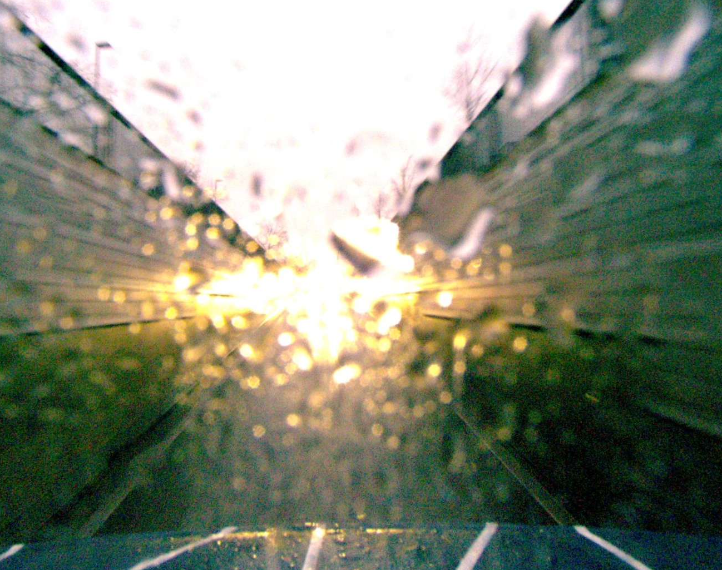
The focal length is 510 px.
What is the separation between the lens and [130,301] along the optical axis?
6.97 metres

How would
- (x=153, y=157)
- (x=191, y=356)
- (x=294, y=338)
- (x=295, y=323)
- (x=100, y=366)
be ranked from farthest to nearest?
(x=295, y=323), (x=294, y=338), (x=191, y=356), (x=153, y=157), (x=100, y=366)

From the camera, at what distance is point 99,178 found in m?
6.16

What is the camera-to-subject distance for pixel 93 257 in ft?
19.0

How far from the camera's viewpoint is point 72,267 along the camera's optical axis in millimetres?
5344

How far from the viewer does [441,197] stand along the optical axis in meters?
10.1

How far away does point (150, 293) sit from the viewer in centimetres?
781

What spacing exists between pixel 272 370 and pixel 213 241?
218 inches

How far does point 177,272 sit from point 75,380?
4.08 meters

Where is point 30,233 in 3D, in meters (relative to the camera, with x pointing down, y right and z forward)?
(-0.48, -3.09, 4.51)

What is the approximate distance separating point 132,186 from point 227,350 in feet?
12.7

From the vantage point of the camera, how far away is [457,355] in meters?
8.04

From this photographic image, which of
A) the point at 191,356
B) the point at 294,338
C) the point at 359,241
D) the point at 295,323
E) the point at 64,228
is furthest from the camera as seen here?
the point at 359,241

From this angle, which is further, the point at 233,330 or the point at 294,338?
the point at 233,330

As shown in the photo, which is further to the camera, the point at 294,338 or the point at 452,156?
the point at 294,338

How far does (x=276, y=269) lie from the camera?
31.0 meters

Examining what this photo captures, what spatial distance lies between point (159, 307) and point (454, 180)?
5.56 metres

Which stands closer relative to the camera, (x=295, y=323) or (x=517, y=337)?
(x=517, y=337)

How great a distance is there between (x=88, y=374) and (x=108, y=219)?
6.40 ft

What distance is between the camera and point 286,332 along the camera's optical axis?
43.0 feet

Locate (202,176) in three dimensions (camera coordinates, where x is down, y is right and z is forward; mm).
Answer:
(-12774, -18607, 57886)

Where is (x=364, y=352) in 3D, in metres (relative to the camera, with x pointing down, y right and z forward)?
(1.28, 0.05, 9.70)

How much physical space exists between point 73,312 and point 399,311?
9972mm
